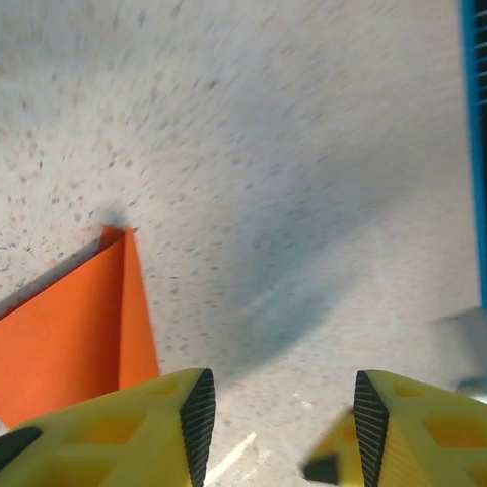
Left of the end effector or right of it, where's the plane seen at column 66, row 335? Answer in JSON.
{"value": "left"}
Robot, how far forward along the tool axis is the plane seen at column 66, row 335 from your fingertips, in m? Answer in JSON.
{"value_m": 0.064}
